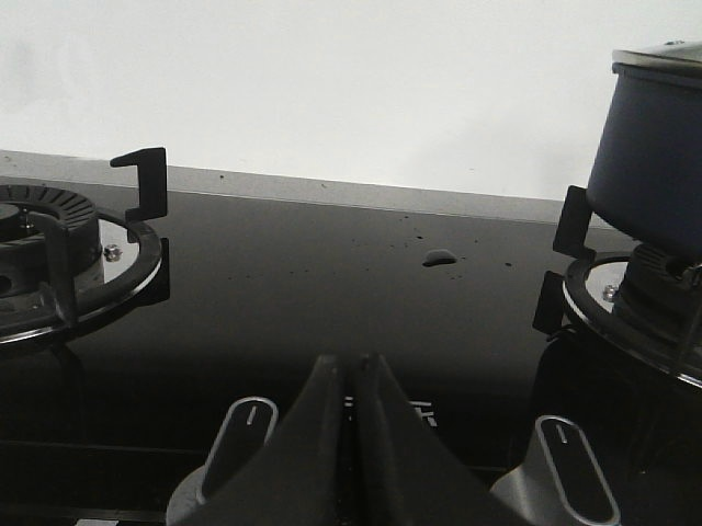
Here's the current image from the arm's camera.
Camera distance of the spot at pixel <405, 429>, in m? 0.076 metres
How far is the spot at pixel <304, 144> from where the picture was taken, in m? 0.561 metres
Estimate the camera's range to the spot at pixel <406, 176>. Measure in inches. 22.8 inches
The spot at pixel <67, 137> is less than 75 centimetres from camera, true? yes
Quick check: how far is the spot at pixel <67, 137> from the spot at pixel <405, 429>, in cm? 57.5 centimetres
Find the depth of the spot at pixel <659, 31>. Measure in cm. 52.5 centimetres
